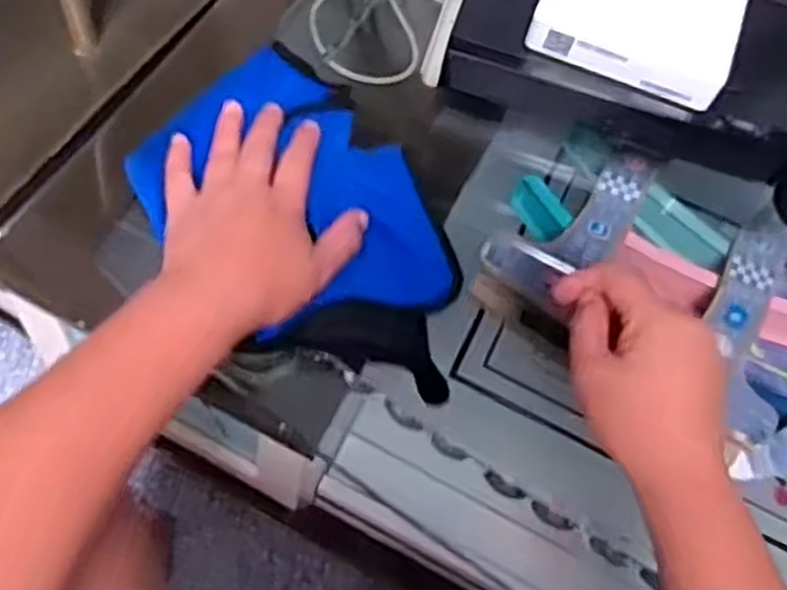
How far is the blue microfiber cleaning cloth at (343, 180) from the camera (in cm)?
54.7
